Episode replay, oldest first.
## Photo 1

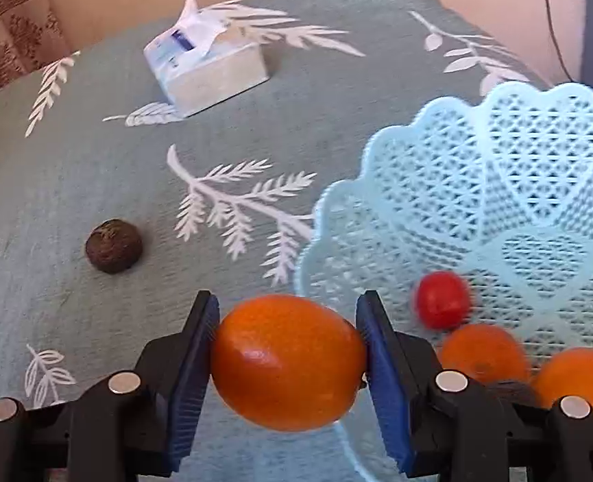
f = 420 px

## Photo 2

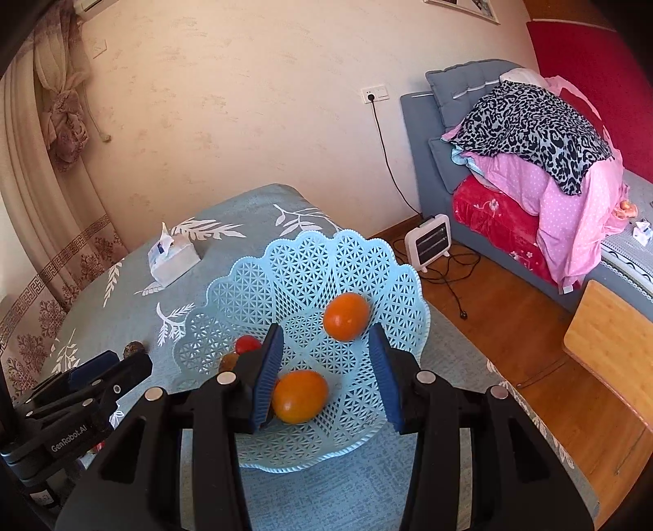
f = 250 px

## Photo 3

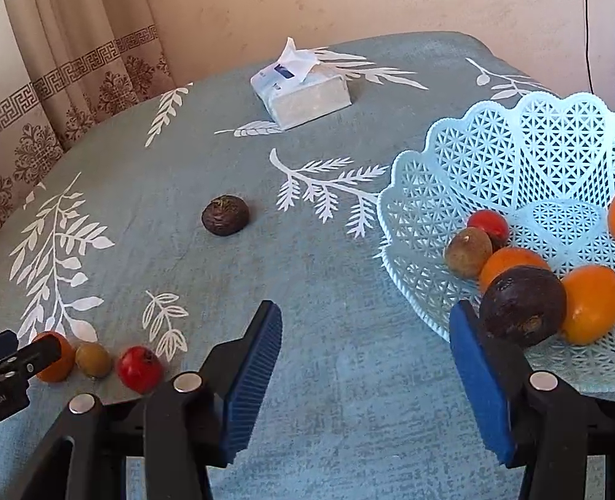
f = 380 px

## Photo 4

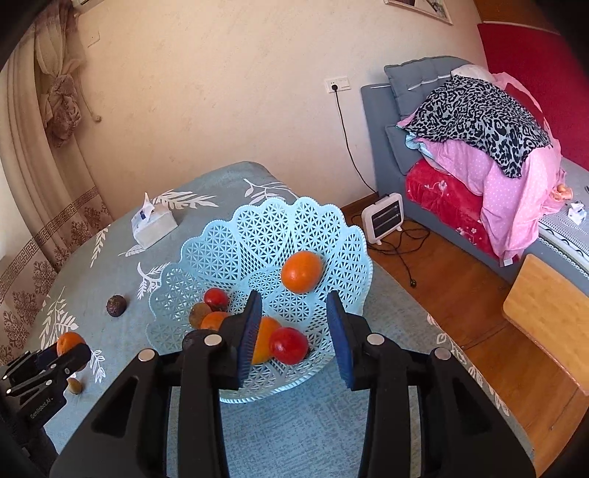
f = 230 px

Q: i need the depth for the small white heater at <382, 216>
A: 49.0 inches
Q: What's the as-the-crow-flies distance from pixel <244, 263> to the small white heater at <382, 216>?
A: 45.3 inches
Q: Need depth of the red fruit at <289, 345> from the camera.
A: 5.7 inches
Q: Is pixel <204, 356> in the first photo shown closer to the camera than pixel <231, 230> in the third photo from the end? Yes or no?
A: yes
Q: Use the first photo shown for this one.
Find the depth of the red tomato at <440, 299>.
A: 6.9 inches
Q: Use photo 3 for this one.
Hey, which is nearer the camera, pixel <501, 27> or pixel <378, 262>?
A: pixel <378, 262>
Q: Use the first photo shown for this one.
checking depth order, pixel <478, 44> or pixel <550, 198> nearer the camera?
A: pixel <550, 198>
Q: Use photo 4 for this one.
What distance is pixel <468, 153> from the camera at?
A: 30.2 inches
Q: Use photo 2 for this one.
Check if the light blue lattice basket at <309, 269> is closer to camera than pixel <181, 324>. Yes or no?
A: yes
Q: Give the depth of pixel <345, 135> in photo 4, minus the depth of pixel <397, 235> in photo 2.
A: -10.6 inches
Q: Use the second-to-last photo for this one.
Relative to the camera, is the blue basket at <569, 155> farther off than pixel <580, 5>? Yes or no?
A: no
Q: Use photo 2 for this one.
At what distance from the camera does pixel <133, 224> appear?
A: 38.7 inches
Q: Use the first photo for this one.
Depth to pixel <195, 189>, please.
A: 11.6 inches
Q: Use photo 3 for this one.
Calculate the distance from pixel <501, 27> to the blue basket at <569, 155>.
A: 44.0 inches
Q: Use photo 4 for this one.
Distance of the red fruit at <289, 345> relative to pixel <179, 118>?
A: 47.8 inches
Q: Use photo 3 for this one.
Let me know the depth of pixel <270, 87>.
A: 16.3 inches
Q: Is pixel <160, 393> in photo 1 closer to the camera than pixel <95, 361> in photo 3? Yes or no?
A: yes
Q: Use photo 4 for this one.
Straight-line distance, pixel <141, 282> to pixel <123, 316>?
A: 2.7 inches
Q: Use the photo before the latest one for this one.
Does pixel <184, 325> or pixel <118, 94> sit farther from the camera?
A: pixel <118, 94>
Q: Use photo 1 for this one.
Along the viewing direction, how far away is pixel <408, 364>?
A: 3.4 inches
